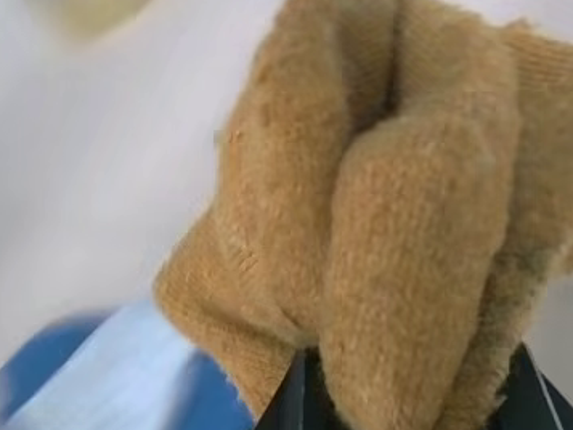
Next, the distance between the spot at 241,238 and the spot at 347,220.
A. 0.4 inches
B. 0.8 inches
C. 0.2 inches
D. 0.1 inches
B. 0.8 inches
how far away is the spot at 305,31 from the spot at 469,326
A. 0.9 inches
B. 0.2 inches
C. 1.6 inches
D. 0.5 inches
C. 1.6 inches
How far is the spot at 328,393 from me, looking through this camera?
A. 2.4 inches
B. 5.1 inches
A. 2.4 inches
